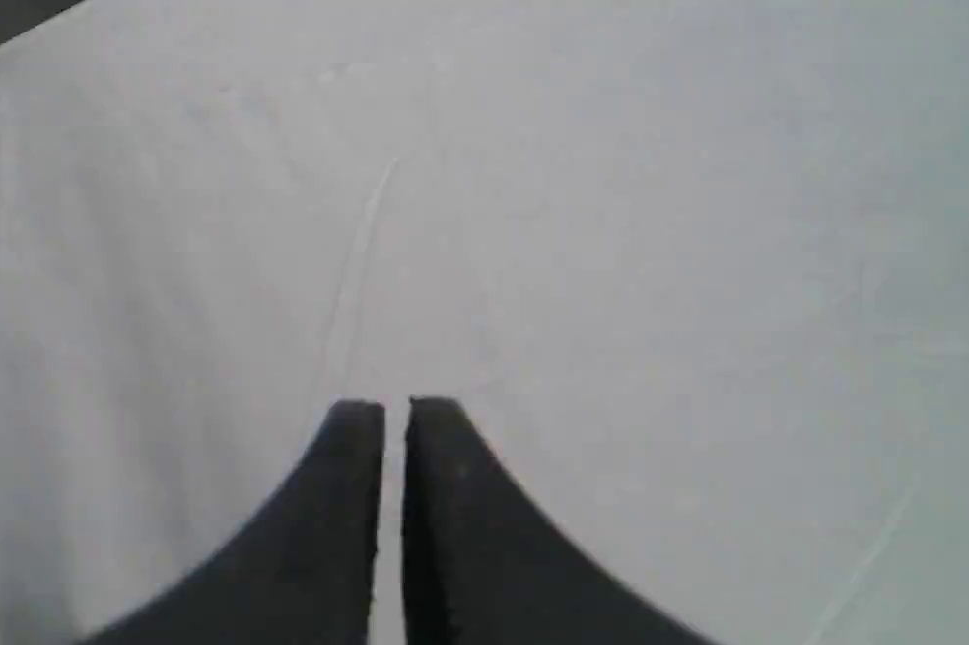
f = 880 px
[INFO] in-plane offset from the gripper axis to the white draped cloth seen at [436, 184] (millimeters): right 28, down 70
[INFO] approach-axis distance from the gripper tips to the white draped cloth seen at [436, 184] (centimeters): 38
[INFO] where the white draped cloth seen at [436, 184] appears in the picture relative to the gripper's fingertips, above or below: above
